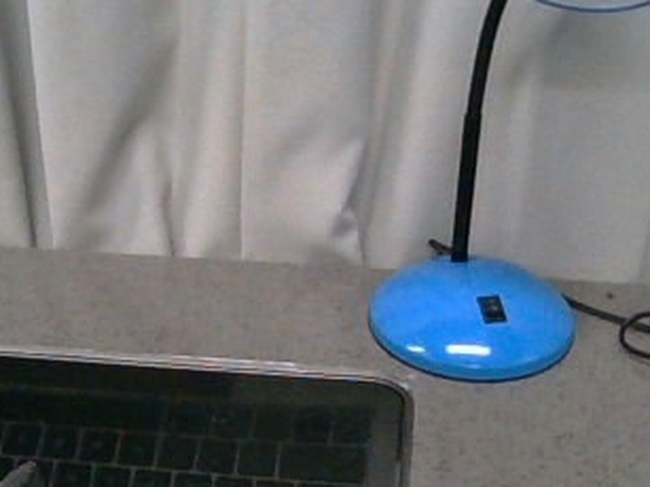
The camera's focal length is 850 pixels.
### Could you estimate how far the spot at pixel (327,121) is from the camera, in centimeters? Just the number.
62.1

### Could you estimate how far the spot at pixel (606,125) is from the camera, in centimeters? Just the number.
60.5

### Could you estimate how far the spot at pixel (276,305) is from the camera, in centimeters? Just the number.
62.6

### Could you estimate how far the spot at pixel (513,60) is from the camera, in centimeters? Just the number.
58.8

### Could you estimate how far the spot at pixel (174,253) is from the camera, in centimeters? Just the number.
70.8

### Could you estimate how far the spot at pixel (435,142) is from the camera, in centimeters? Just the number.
63.0

